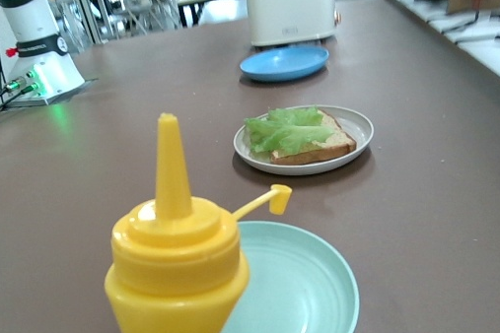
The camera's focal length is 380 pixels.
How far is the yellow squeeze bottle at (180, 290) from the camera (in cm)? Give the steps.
Physical size ≈ 3.3 cm
Endpoints: (113, 263), (230, 311)
Size in the image = √((230 - 113)² + (311 - 263)²) = 126 px
Distance = focal length · physical size / size in the image = 380 · 3.3 / 126 = 10.0 cm
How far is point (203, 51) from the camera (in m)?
1.185
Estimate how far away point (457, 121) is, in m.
0.556
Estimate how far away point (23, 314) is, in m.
0.397
